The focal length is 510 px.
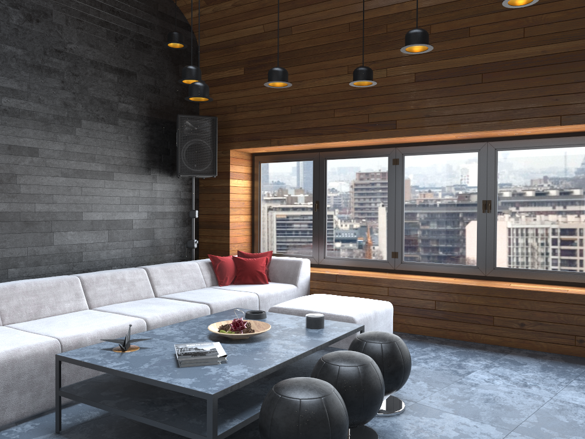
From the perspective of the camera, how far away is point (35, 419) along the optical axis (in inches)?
117

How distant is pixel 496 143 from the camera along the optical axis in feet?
16.7

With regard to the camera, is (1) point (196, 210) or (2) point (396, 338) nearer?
(2) point (396, 338)

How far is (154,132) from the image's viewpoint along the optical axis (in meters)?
5.90

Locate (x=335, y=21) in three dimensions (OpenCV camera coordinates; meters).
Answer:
(0.46, -2.12, 5.49)

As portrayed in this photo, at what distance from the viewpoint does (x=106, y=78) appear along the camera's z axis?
5330 millimetres

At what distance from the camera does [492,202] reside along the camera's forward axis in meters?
5.11

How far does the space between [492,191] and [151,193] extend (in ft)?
12.1

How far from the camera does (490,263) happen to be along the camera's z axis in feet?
16.8

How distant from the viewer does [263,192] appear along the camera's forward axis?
6605 millimetres

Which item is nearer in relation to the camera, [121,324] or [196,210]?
[121,324]

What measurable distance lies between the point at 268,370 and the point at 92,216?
336 centimetres

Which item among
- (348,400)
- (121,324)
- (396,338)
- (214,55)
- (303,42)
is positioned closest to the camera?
(348,400)

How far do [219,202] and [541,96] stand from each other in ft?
12.2

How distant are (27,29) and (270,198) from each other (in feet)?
10.5

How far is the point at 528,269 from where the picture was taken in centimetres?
496

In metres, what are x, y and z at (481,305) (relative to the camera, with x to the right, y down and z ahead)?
(1.75, 0.79, 4.75)

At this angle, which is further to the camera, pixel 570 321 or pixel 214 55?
pixel 214 55

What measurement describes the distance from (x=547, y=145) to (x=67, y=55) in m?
4.67

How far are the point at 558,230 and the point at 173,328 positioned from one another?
11.9 ft

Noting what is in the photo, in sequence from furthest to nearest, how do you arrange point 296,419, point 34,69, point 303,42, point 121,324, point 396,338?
point 303,42 → point 34,69 → point 121,324 → point 396,338 → point 296,419

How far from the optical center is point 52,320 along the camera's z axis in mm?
3608

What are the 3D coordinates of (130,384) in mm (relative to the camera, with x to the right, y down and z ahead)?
(-907, 928, 2877)
